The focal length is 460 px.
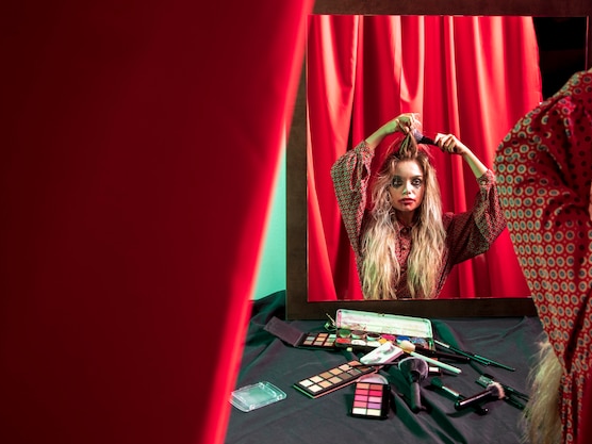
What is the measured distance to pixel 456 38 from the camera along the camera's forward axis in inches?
60.7

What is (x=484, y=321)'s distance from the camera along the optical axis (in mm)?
1583

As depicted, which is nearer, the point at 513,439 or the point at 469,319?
the point at 513,439

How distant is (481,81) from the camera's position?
1548 millimetres

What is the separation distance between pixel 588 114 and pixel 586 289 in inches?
10.9

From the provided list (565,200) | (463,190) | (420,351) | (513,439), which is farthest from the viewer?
(463,190)

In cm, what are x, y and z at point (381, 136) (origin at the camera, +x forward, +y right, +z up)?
(154, 29, 29)

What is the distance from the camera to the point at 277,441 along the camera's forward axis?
888 mm

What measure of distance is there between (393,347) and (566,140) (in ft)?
2.41

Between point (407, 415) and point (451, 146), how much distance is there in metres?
0.94

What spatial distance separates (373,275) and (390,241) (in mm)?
134

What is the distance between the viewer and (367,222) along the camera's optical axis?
1550 millimetres

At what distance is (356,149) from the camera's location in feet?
5.06

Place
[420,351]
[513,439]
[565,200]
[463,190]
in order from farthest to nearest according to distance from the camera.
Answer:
1. [463,190]
2. [420,351]
3. [513,439]
4. [565,200]

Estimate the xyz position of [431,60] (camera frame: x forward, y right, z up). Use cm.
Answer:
(154, 46, 55)

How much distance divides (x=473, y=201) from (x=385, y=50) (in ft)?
1.94

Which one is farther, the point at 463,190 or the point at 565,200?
the point at 463,190

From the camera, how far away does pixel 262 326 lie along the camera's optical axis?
58.7 inches

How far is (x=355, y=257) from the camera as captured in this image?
1.57 meters

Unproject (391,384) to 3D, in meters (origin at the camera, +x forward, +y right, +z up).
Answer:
(1.08, 0.23, -0.39)

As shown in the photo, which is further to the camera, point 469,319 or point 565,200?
point 469,319

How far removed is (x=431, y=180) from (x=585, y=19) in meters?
0.78

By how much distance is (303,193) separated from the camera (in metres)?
1.57
